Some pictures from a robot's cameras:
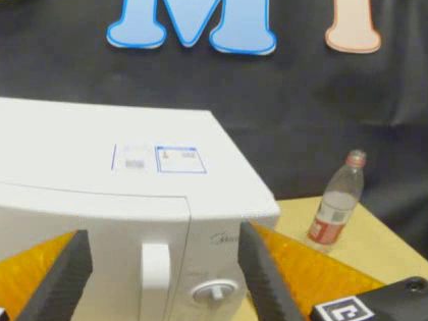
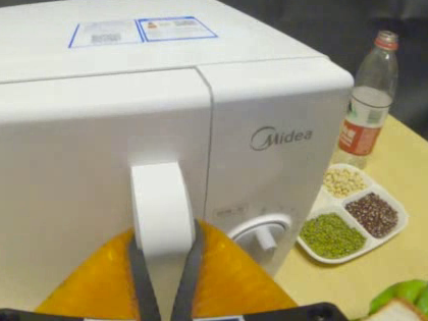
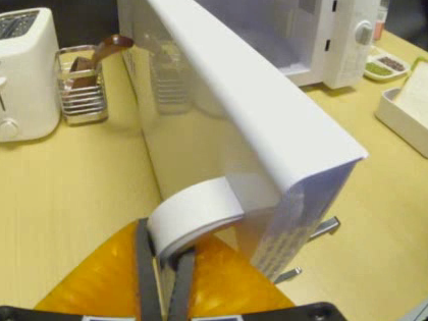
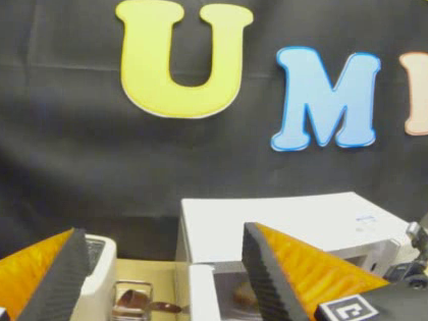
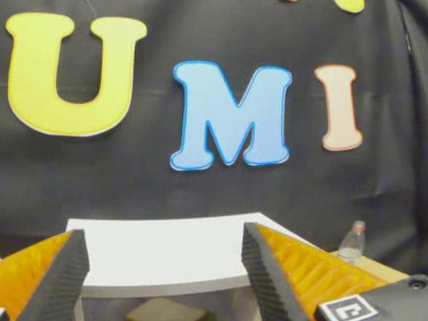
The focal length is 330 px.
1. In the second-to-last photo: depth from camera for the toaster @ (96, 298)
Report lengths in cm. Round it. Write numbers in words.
forty-eight centimetres
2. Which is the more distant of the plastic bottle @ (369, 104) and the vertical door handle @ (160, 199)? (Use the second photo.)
the plastic bottle
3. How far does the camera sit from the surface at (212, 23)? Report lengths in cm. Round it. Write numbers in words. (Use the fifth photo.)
eighty-four centimetres
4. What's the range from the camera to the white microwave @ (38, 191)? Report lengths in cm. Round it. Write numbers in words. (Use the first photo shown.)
twenty-four centimetres
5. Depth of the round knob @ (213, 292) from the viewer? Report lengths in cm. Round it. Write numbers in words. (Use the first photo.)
thirty-one centimetres
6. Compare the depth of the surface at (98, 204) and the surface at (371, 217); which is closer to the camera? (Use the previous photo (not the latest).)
the surface at (371, 217)
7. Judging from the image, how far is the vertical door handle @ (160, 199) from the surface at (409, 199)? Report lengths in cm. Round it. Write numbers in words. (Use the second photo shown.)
forty-six centimetres
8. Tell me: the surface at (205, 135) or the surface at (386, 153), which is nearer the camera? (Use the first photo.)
the surface at (205, 135)
